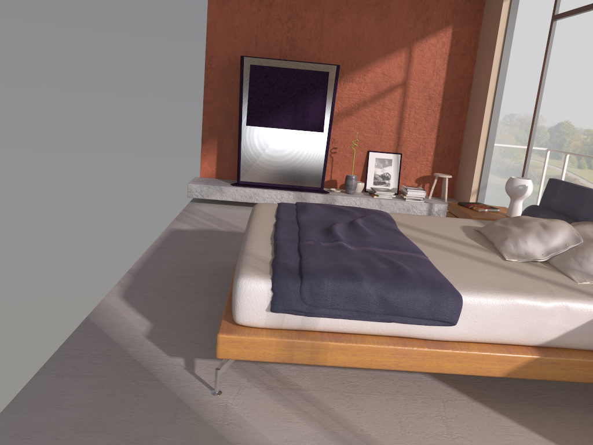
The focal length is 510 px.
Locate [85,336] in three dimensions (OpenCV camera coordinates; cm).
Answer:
(-117, 63, 284)

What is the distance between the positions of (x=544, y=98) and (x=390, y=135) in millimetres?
17301

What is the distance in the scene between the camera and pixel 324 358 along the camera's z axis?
2387mm

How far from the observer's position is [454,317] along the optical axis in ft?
7.78

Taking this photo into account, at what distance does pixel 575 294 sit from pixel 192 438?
192 centimetres

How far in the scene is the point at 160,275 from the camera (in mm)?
3889

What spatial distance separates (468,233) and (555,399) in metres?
1.31

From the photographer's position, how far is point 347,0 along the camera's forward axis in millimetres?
6459

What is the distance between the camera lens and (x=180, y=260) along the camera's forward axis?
14.0 ft

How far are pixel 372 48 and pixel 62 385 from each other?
18.3ft

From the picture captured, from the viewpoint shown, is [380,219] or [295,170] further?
[295,170]

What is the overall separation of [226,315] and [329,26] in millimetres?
5013

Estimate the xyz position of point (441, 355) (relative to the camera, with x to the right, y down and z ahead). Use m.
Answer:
(0.68, 0.62, 2.40)

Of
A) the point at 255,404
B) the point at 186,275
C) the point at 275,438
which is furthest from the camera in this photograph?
the point at 186,275

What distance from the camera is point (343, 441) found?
2157 mm

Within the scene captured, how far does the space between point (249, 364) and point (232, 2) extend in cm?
514

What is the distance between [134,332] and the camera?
2949 millimetres

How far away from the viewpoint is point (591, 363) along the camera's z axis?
2.43m

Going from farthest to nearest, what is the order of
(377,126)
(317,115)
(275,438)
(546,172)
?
(546,172), (377,126), (317,115), (275,438)

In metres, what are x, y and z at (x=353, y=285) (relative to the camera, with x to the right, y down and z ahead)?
(0.26, 0.29, 2.35)

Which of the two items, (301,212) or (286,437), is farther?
(301,212)

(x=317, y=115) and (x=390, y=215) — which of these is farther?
(x=317, y=115)

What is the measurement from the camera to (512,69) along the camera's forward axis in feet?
71.3
